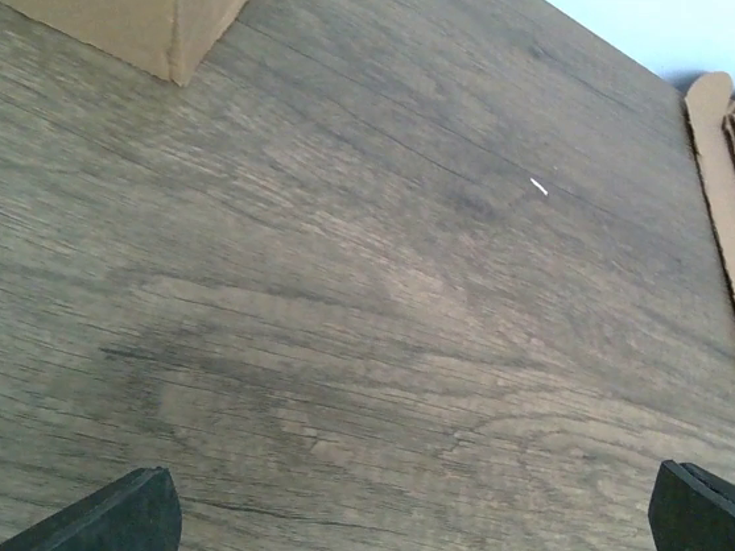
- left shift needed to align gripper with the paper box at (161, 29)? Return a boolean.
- true
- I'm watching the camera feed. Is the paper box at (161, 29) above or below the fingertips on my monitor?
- above
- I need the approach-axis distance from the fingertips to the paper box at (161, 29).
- 0.161 m
